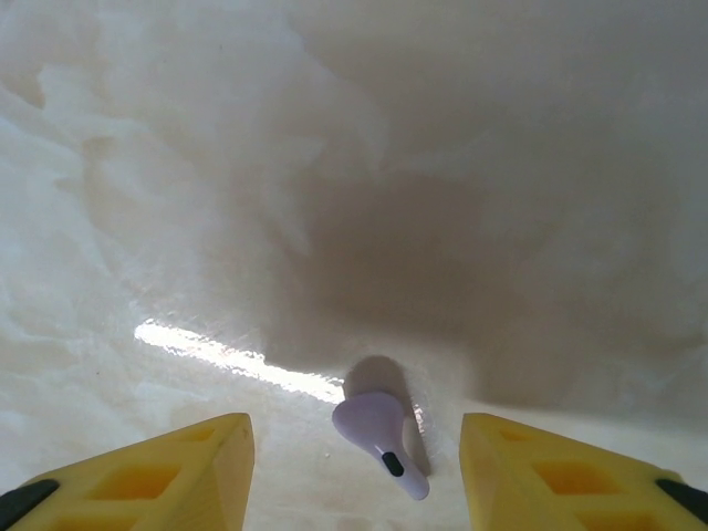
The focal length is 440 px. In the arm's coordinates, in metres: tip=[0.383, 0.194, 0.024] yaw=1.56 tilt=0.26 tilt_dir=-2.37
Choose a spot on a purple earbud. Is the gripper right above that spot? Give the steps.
Purple earbud: at (379, 437)
Going straight down, the gripper lands at: (360, 422)
Gap right in the image ≈ 0.005 m
Gap up in the image ≈ -0.002 m
Image right, in the arm's axes = (cos(yaw), sin(yaw)) = (cos(1.56), sin(1.56)) = (0.011, 1.000)
Image up, in the arm's axes = (-sin(yaw), cos(yaw)) = (-1.000, 0.011)
Move = gap right × image right + gap up × image up = 0.005 × (0.011, 1.000) + (-0.002) × (-1.000, 0.011) = (0.002, 0.005) m
Target = tip + move = (0.383, 0.194) + (0.002, 0.005) = (0.385, 0.199) m
Length of the move = √(0.002² + 0.005²) = 0.005 m
Lined up (within 0.02 m)? 0.005 < 0.02, so yes
